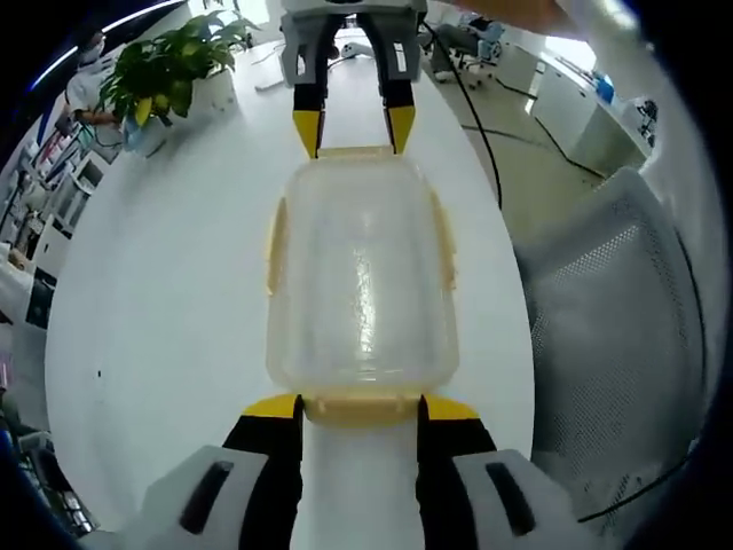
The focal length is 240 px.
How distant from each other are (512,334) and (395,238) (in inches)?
5.62

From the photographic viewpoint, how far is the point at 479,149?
1.399 m

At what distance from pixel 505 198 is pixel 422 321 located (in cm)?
145.9

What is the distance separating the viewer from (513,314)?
0.661 feet

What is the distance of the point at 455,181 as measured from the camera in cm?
26.5

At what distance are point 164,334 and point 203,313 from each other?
0.070 m

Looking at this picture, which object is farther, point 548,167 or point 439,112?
point 548,167

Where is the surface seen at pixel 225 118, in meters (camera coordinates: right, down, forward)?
(-0.310, -0.373, 0.385)

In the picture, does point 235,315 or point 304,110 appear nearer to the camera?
point 304,110

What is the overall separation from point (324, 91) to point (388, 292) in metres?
0.162

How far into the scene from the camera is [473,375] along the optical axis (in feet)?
0.604

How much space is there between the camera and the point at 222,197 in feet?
0.912

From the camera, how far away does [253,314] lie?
215 millimetres

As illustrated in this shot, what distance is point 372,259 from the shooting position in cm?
19.3

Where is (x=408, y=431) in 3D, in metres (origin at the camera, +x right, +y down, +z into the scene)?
(0.038, 0.121, 0.170)

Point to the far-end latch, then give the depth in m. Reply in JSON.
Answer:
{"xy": [354, 150], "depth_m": 0.172}

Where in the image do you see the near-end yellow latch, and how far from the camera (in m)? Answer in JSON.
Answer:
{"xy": [361, 406], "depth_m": 0.109}

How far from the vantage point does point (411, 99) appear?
0.137m

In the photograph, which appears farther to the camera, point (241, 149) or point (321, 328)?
point (241, 149)
